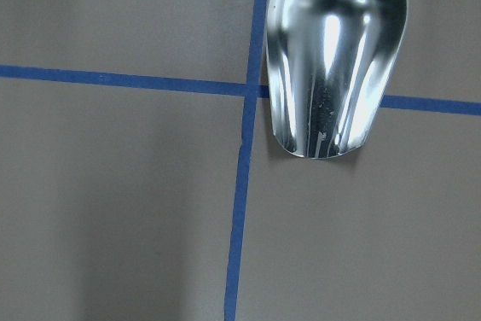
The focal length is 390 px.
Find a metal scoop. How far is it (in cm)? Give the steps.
Location: (336, 107)
Opposite edges: (269, 75), (389, 75)
Size in the image = 389 - 269 = 120 px
Physical size ≈ 8.5 cm
Depth = focal length × physical size / size in the image = 390 × 8.5 / 120 = 27.6 cm
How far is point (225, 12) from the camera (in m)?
0.32
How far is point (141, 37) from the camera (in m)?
0.32
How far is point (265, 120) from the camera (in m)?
0.32
